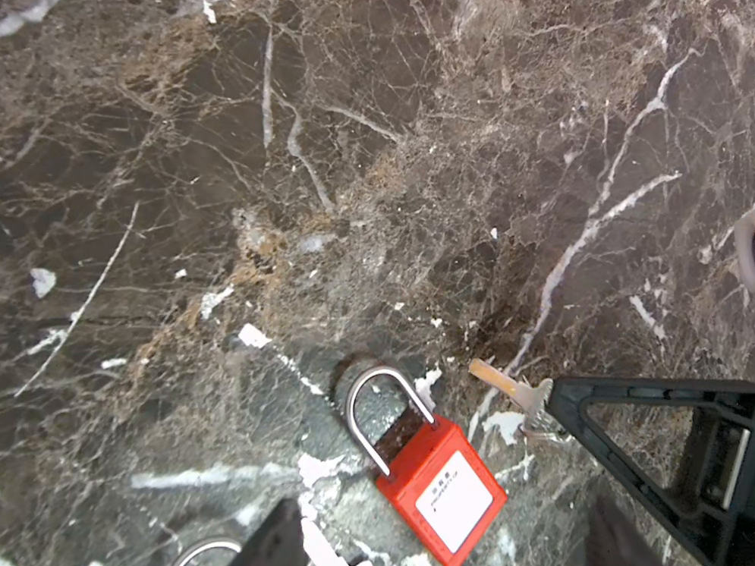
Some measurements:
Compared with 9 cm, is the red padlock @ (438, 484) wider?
No.
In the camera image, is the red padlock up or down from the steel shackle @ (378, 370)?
Down.
